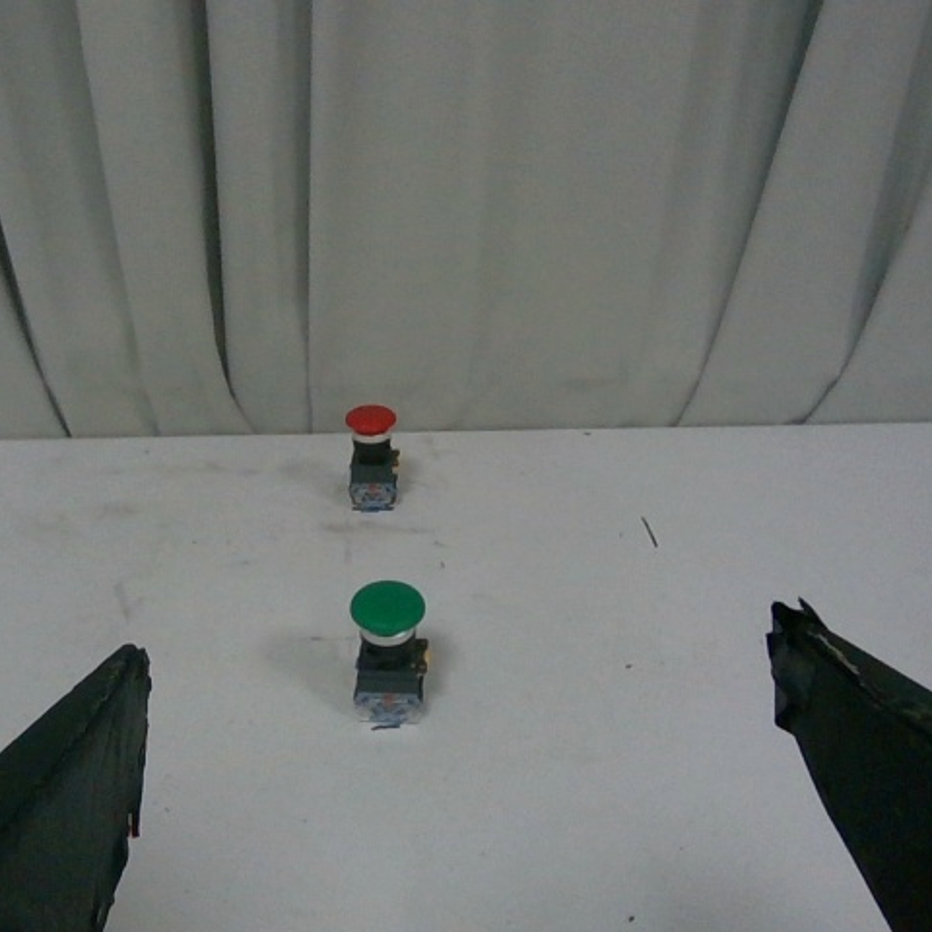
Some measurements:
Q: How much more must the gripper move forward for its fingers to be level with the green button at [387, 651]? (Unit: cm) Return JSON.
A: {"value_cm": 22.0}
